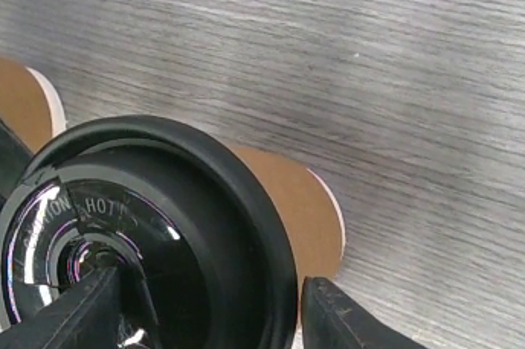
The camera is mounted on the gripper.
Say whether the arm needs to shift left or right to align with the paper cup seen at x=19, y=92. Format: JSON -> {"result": "left"}
